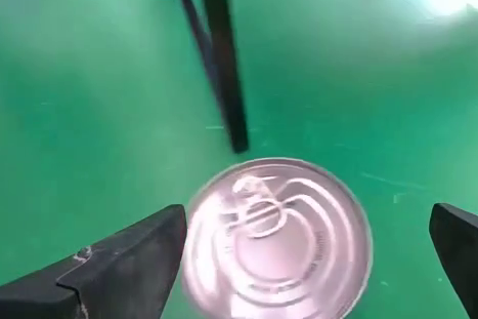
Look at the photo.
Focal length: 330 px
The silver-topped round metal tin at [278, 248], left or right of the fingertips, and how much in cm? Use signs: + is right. -1.4
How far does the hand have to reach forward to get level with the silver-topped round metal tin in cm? 4.5
